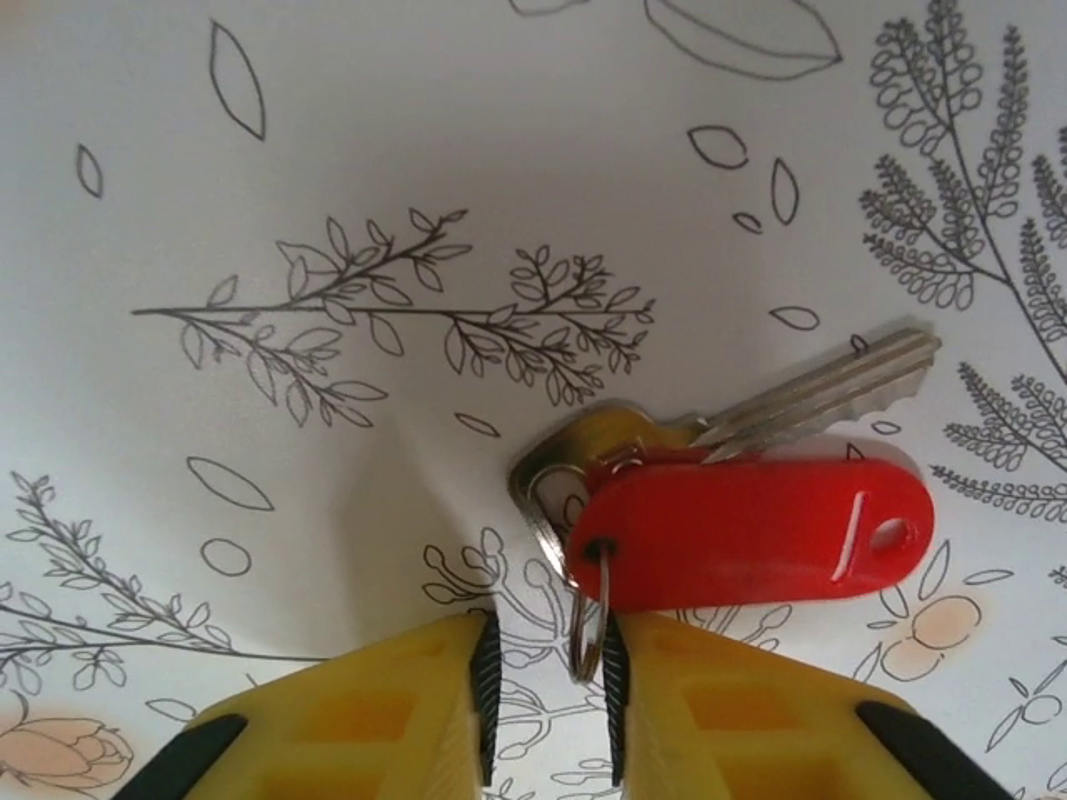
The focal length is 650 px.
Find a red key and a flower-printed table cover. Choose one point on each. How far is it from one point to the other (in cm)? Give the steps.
Red key: pixel (736, 532), depth ≈ 8.2 cm
Flower-printed table cover: pixel (330, 249), depth ≈ 6.8 cm
Difference in the image plane ≈ 5.7 cm
Depth difference = 8.2 − 6.8 = 1.4 cm
Straight-line distance = √(difference in the image plane² + depth difference²) = √(5.7² + 1.4²) = 5.9 cm
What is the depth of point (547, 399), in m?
0.077
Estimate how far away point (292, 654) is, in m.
0.092
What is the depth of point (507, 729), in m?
0.100
